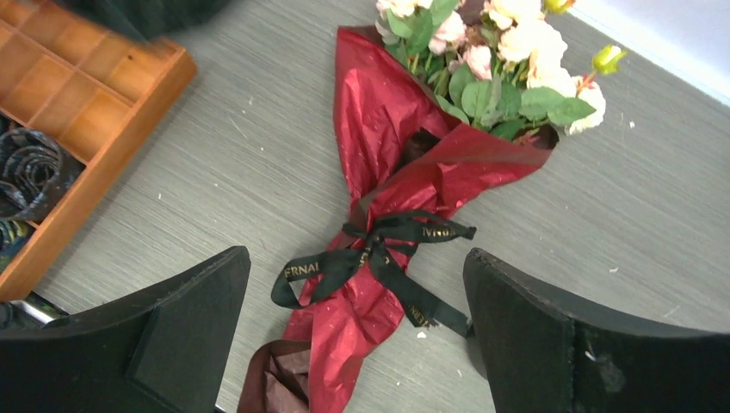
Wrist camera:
Question: Zoomed in at the bottom of this image and scrolling up, which of the bouquet seen at (457,94) or the black ribbon seen at (417,227) comes into view first?
Answer: The black ribbon.

Question: Counting pixel rows from the top of the image, which of the bouquet seen at (457,94) or the black ribbon seen at (417,227) has the lower row index?
Answer: The bouquet.

